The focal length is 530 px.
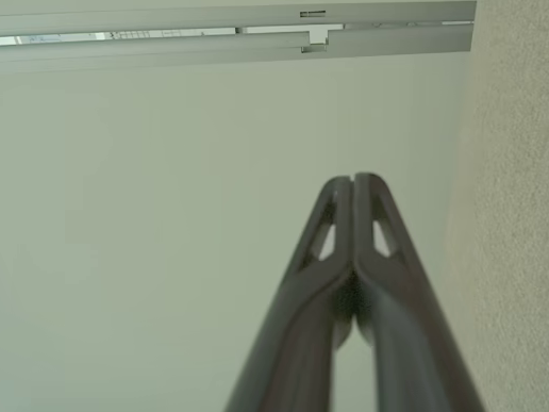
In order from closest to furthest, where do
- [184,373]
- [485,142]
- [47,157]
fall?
1. [485,142]
2. [47,157]
3. [184,373]

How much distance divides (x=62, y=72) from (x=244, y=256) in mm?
422

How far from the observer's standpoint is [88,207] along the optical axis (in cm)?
89.2

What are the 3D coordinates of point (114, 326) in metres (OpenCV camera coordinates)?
(-0.297, 0.227, 1.073)

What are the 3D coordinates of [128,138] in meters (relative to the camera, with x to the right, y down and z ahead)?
(-0.213, -0.100, 0.810)

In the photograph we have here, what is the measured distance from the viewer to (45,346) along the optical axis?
1.113m

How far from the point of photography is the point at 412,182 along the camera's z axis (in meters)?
0.857

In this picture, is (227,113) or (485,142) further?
(227,113)

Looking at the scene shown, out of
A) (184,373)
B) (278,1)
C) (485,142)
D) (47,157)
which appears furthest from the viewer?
(184,373)

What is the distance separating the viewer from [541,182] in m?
0.259

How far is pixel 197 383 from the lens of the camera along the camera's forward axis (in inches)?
47.33

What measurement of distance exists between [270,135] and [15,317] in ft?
2.031

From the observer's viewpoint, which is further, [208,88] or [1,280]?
[1,280]

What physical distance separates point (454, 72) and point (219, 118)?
1.156 feet

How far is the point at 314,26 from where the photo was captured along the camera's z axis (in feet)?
2.289

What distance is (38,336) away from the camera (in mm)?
1095

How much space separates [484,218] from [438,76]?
17.21 inches

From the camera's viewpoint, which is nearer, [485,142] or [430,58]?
[485,142]

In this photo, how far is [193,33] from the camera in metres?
0.710

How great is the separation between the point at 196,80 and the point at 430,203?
0.438 meters

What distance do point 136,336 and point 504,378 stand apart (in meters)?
0.877

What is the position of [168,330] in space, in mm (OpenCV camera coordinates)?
(-198, 240, 1085)

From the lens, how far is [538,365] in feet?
0.918
